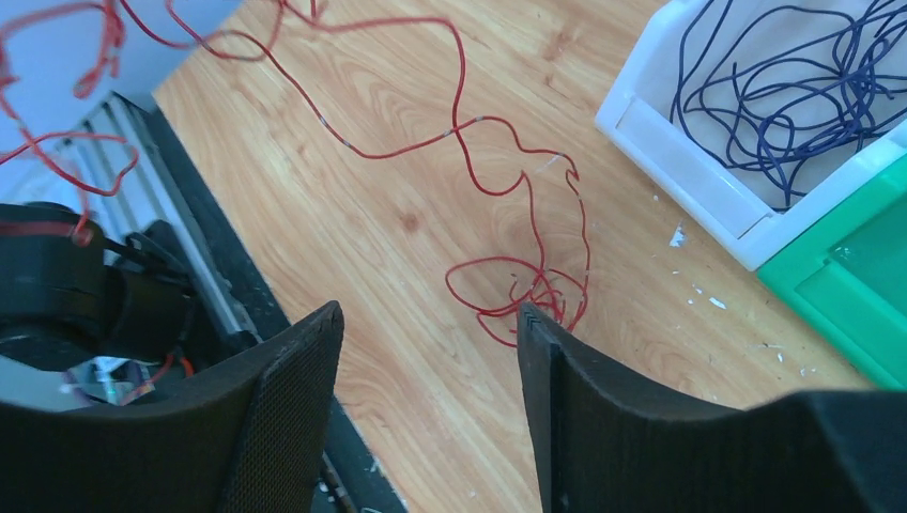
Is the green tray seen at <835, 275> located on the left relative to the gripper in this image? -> No.
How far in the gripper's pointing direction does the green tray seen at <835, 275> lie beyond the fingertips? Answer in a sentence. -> The gripper's remaining advance to be level with the green tray seen at <835, 275> is 39 millimeters.
